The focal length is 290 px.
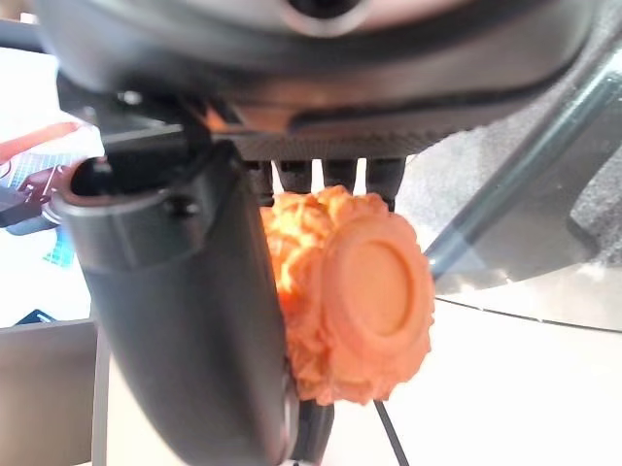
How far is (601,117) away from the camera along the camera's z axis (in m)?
0.17

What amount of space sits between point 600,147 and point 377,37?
0.22m

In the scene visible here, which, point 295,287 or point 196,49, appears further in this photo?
point 295,287

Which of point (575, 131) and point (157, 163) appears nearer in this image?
point (157, 163)

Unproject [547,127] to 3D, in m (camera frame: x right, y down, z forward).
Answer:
(0.151, -0.073, 0.186)

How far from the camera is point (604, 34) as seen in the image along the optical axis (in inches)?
6.39

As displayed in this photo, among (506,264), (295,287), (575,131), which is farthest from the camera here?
(506,264)

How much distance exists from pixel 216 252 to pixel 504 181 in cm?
22.7

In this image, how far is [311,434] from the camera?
0.09 meters

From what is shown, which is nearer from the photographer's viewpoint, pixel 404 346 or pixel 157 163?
pixel 157 163

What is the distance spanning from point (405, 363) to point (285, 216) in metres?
0.06

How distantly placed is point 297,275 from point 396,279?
0.114 ft

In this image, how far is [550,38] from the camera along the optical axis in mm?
44

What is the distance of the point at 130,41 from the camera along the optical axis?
0.04 metres

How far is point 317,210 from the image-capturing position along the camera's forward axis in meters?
0.09

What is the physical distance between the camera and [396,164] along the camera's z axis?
10.7 cm

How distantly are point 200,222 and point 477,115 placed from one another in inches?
2.12

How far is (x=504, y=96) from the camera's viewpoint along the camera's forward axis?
0.05 metres

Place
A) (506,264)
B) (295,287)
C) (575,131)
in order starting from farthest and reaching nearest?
(506,264), (575,131), (295,287)

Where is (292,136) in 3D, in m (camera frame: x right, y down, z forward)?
(-0.004, -0.022, 0.060)

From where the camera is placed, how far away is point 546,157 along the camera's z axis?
0.19 m

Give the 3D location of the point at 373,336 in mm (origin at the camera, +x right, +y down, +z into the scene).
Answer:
(18, 28, 86)

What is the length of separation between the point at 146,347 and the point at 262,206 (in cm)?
6.5
